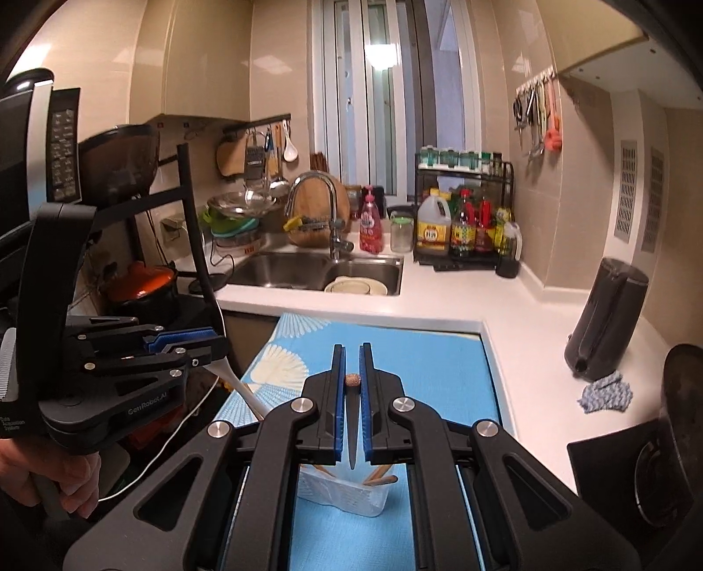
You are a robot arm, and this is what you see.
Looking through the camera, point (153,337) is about 5.9 inches away.
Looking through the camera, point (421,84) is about 36.9 inches away.
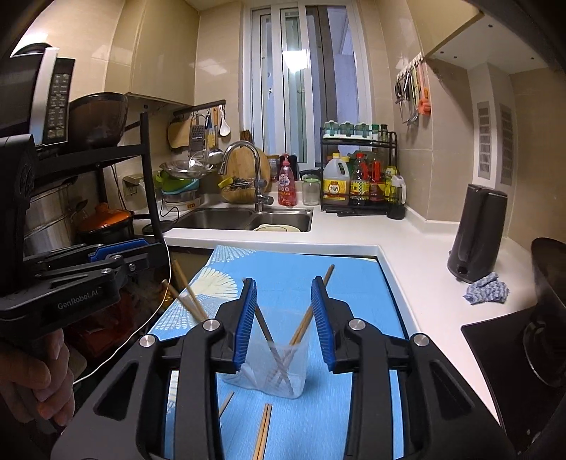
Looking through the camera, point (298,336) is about 9.0 inches away.
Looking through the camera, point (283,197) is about 45.8 inches away.
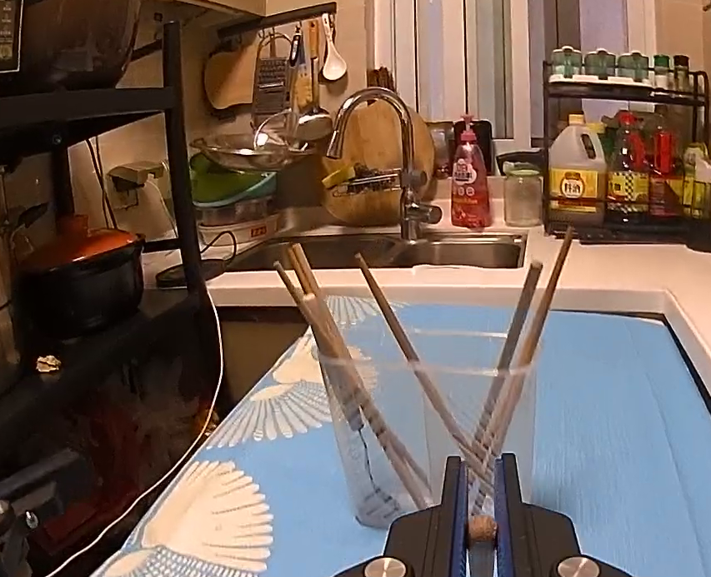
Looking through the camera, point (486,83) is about 52.3 inches away.
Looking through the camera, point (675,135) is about 39.3 inches away.
